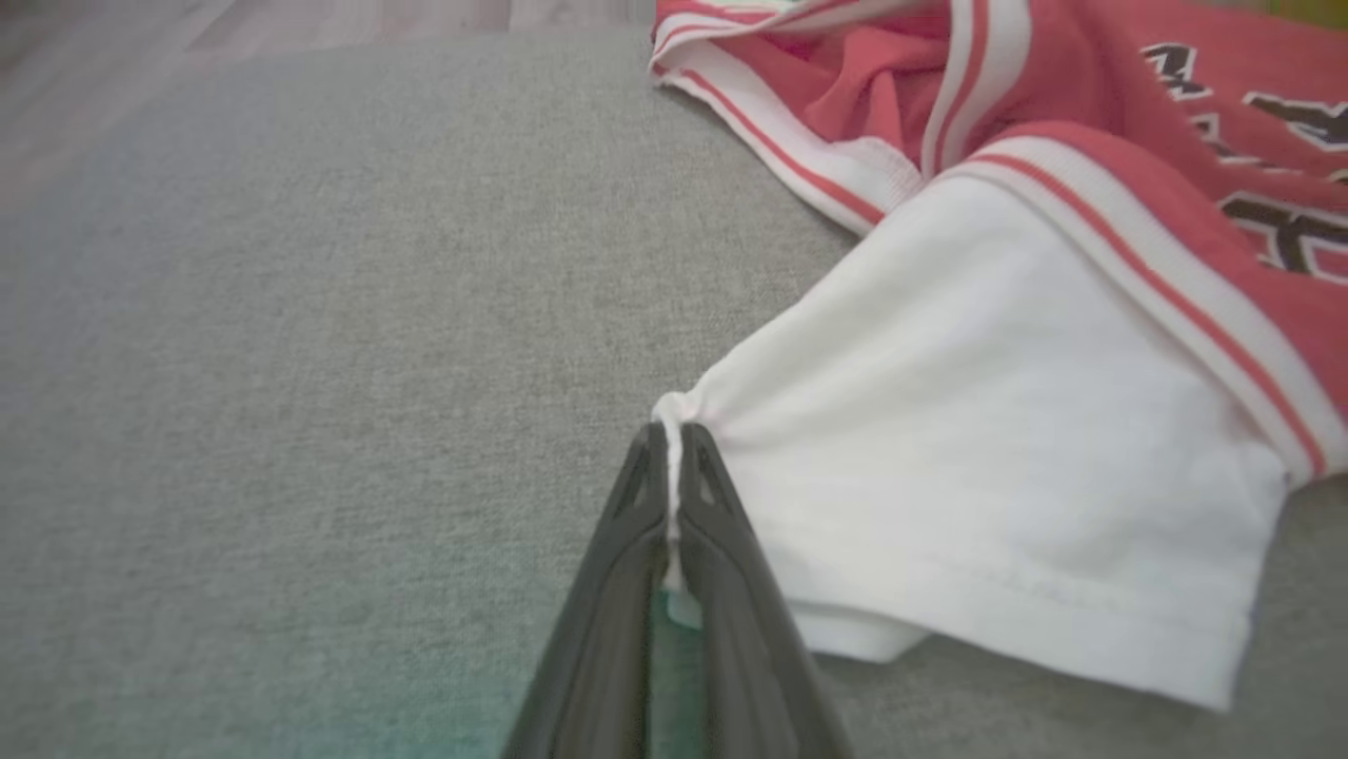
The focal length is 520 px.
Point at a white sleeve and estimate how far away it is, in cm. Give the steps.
Position in the image: (1008, 475)
Endpoints: (825, 278), (1157, 691)
Size in the image = sqrt((1157 - 825)**2 + (691 - 278)**2) = 530 px
Physical size ~ 8.9 cm
Distance from the camera = focal length * physical size / size in the image = 520 * 8.9 / 530 = 8.7 cm
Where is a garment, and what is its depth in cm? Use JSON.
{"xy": [1023, 423], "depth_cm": 9.4}
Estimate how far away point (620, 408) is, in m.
0.108
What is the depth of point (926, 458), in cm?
9.5
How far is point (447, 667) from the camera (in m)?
0.083
